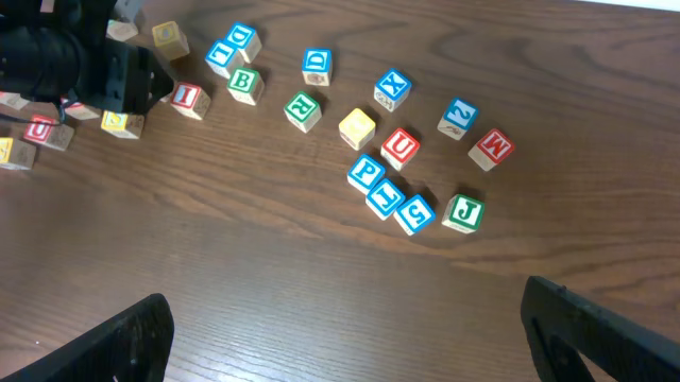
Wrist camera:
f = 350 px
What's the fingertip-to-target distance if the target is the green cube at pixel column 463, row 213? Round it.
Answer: 11in
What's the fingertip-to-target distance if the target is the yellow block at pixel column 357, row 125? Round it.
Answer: 12in
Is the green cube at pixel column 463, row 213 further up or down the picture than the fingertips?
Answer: up
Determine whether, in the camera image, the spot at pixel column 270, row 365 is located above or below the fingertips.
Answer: below
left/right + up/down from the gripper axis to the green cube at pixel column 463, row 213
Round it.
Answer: right 5in and down 4in
